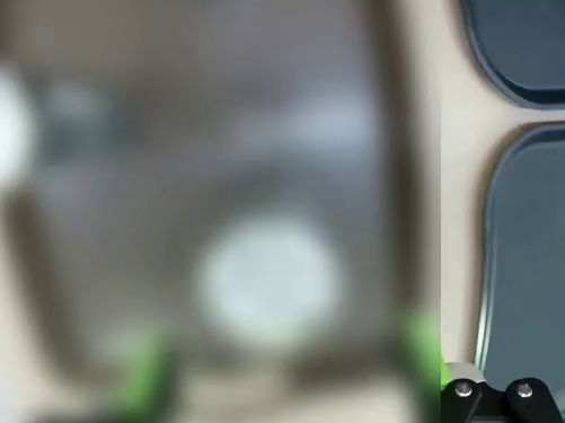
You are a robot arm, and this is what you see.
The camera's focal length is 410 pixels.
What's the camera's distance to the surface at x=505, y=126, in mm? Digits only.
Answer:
255
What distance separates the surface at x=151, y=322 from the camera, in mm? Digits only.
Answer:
283
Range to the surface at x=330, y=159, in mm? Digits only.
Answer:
255
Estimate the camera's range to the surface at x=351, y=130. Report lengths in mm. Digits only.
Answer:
250
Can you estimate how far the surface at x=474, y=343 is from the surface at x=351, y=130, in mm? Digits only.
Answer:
199
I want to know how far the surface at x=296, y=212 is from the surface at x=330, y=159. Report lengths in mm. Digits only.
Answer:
41
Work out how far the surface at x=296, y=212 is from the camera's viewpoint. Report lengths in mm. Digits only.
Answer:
263
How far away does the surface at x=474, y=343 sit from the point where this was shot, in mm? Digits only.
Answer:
295
